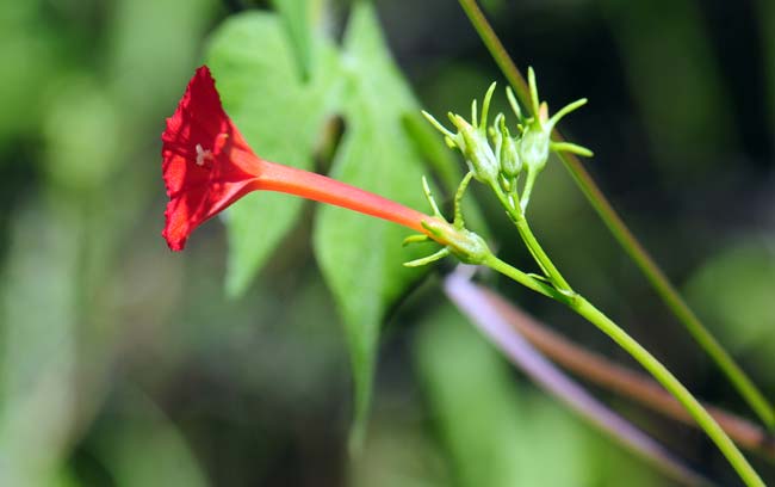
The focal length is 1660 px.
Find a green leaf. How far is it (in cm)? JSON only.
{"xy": [268, 127], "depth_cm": 20.8}
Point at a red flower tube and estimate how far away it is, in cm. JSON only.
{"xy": [240, 171], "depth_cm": 17.0}
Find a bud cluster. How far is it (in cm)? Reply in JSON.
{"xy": [507, 147], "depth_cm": 16.4}
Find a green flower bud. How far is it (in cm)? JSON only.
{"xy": [476, 150], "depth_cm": 16.4}
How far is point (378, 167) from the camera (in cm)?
20.8
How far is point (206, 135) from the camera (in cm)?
16.6
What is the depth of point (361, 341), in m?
0.196
